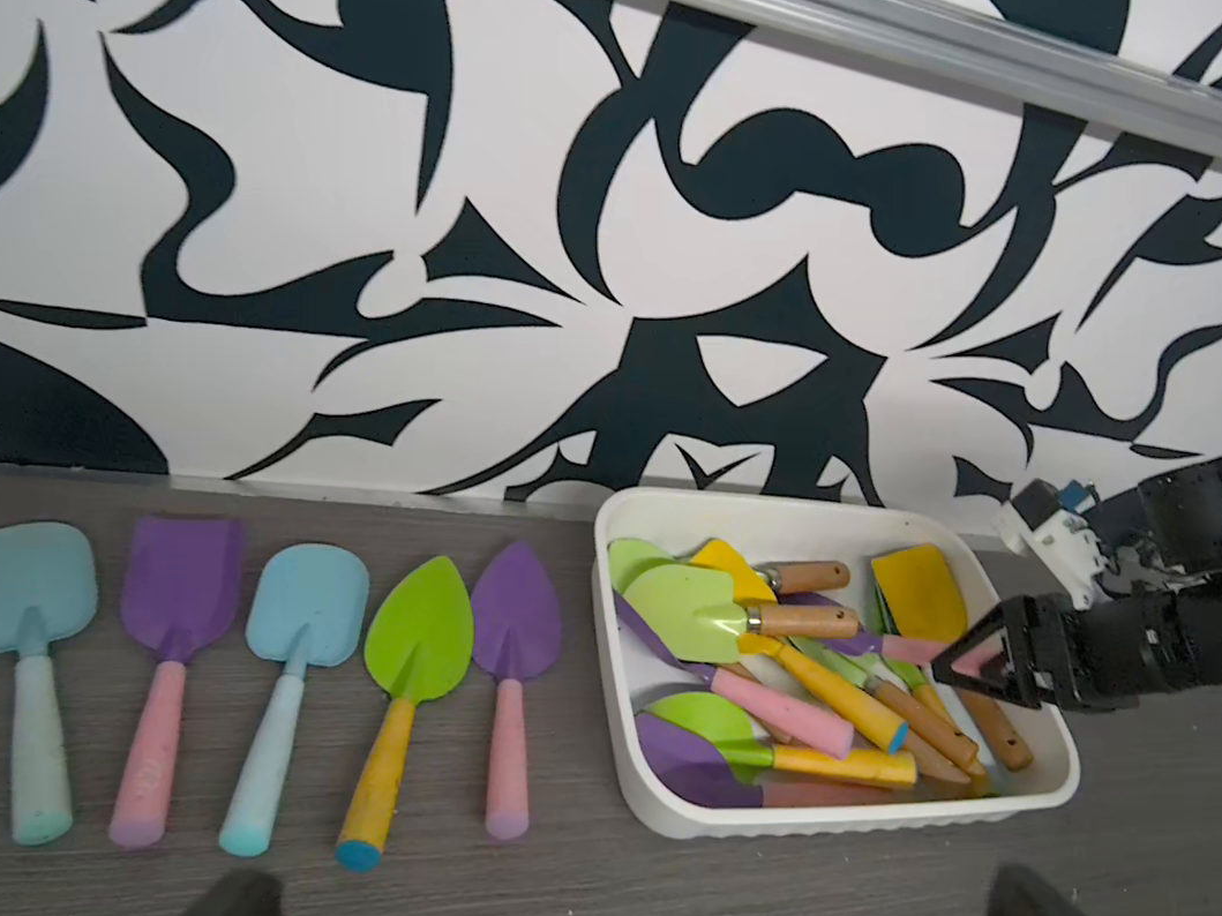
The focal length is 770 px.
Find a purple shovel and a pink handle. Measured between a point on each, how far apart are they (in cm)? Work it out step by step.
Purple shovel: pixel (512, 599), depth ≈ 59.1 cm
Pink handle: pixel (143, 796), depth ≈ 41.2 cm
Difference in the image plane ≈ 18.9 cm
Depth difference = 59.1 − 41.2 = 17.9 cm
Distance = √(difference in the image plane² + depth difference²) = √(18.9² + 17.9²) = 26.0 cm
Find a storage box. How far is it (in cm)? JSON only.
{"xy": [781, 531], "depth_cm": 66.7}
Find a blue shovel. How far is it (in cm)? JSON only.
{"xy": [312, 594], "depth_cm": 53.3}
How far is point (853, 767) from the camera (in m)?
0.541
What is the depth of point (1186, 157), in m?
0.578
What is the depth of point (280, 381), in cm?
57.3
